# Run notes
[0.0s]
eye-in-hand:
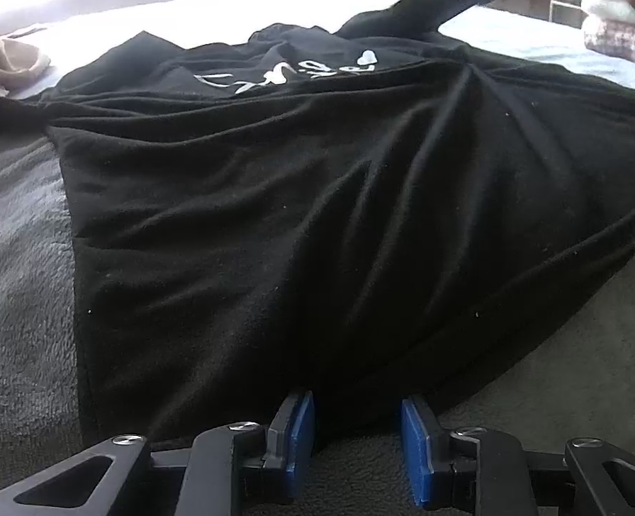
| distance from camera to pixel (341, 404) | 16 centimeters |
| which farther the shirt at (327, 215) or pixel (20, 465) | the shirt at (327, 215) |
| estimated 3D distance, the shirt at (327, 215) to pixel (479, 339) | 8 centimeters |
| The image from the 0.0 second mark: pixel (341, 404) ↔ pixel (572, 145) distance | 21 centimeters |
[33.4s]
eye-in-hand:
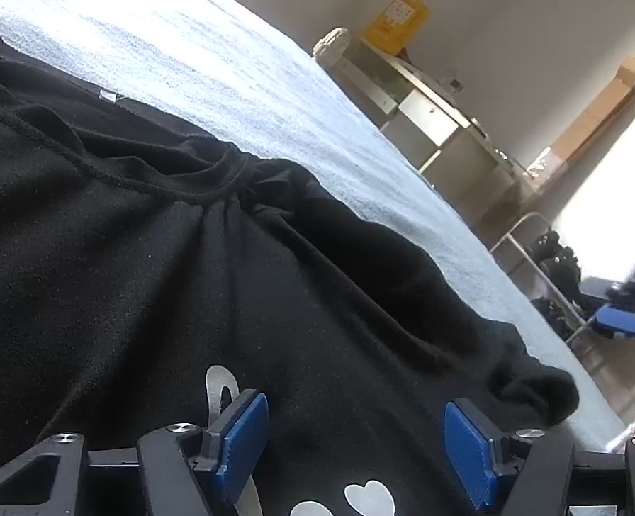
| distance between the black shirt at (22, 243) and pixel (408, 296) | 22 centimeters |
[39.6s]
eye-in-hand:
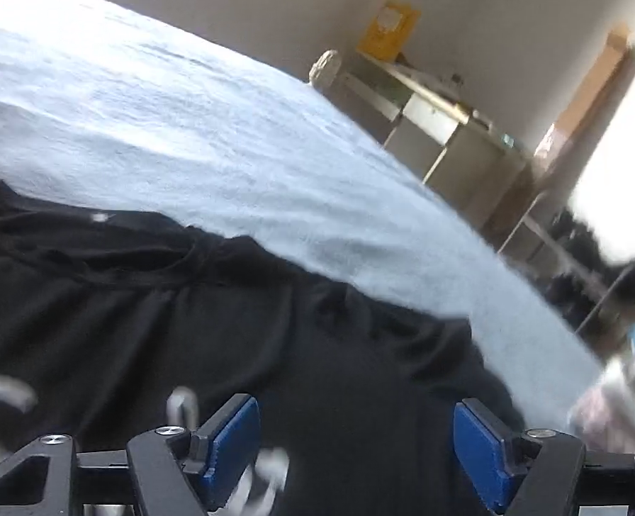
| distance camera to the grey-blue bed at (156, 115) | 63 centimeters |
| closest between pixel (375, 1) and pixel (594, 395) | pixel (594, 395) |
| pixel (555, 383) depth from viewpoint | 56 centimeters |
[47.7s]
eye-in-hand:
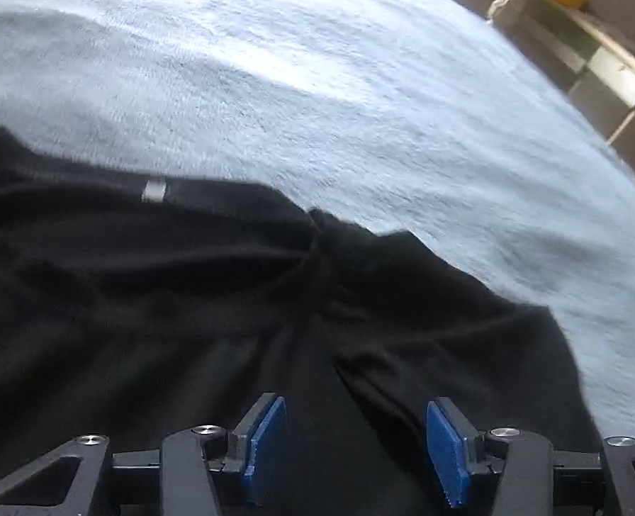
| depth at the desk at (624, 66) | 137 centimeters |
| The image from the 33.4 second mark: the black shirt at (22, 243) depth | 13 centimeters |
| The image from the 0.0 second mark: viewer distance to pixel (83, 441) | 14 centimeters |
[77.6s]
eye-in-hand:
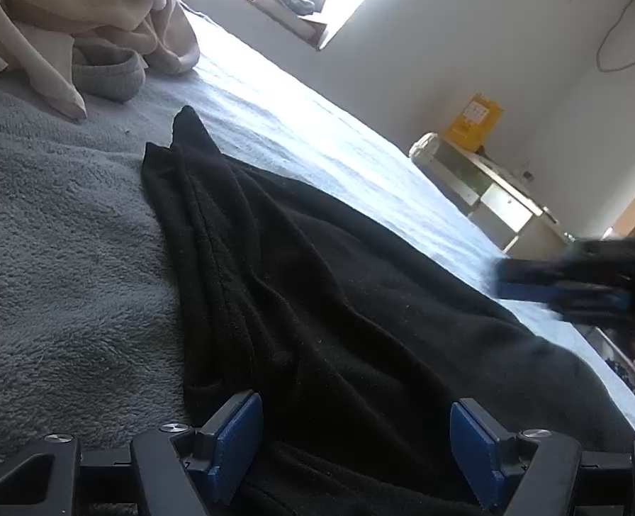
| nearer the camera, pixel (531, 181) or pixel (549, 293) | pixel (549, 293) |
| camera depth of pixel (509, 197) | 199 centimeters |
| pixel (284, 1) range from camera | 215 centimeters |
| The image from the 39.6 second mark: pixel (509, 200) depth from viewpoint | 192 centimeters |
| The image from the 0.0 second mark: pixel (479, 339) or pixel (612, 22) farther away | pixel (612, 22) |
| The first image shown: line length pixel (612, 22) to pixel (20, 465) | 73 centimeters |
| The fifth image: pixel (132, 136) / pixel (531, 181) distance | 246 centimeters |
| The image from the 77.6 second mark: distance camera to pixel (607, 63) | 238 centimeters |
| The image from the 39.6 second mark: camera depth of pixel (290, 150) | 79 centimeters |
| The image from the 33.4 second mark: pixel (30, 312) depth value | 12 centimeters |
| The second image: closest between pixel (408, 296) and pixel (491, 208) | pixel (408, 296) |
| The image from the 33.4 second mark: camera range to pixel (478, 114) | 219 centimeters |
